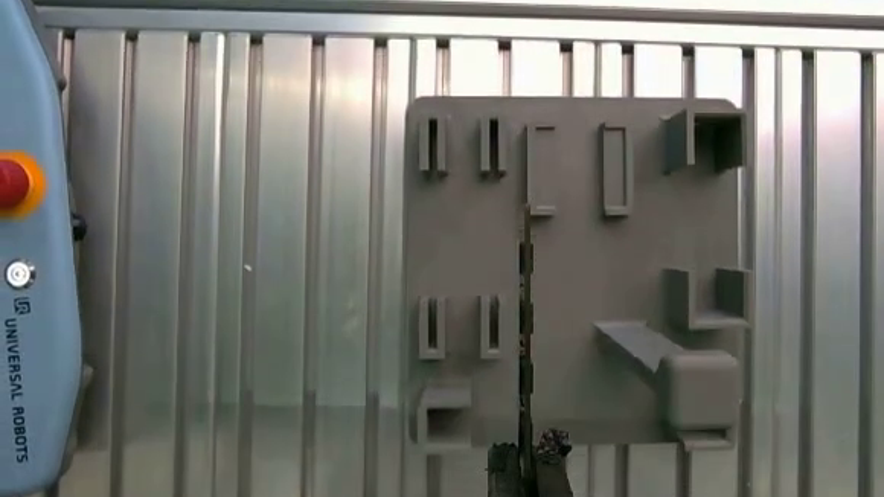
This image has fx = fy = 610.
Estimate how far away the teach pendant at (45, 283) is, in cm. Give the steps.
Real span ≈ 26.3 cm
Opposite edges: (45, 31), (45, 490)
Apparent span = 490 − 31 = 459 px
Depth = focal length × real span / apparent span = 610 × 26.3 / 459 = 35.0 cm
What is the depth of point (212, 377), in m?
0.376
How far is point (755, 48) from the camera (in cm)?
39.1
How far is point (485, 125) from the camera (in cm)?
35.4
